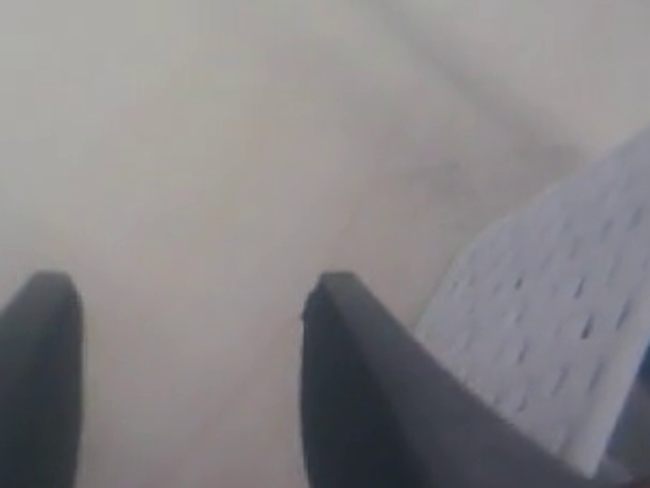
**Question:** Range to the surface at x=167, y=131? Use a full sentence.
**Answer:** The z-distance from the camera to the surface at x=167, y=131 is 21.3 centimeters.

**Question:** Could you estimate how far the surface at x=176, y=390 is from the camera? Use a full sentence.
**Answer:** Relative to the camera, the surface at x=176, y=390 sits at a depth of 20.0 centimeters.

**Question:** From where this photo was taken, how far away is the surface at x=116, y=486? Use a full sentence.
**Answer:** The distance between the lens and the surface at x=116, y=486 is 19.1 centimeters.

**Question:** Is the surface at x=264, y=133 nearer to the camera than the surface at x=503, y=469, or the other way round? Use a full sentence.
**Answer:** Depth-wise, of the surface at x=503, y=469 and the surface at x=264, y=133, the nearer is the surface at x=503, y=469.

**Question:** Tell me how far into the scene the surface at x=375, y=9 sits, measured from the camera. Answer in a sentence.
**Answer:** The camera's distance to the surface at x=375, y=9 comes out to 24.2 centimeters.

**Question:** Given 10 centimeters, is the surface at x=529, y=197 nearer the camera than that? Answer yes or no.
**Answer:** no

